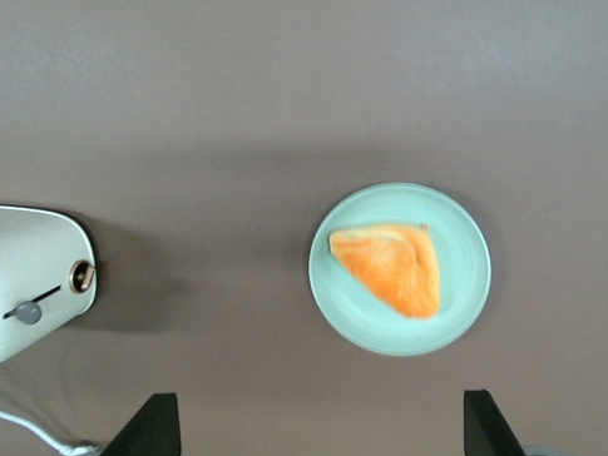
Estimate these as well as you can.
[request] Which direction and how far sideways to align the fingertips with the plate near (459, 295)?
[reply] Roughly 0.123 metres to the right.
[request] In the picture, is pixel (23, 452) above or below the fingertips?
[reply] In the picture, pixel (23, 452) is below the fingertips.
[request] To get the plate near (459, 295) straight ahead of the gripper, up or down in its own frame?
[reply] It's down.
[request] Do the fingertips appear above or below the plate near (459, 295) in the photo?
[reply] The fingertips appear below the plate near (459, 295) in the photo.
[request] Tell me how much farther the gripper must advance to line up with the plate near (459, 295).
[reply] Something like 0.382 metres.
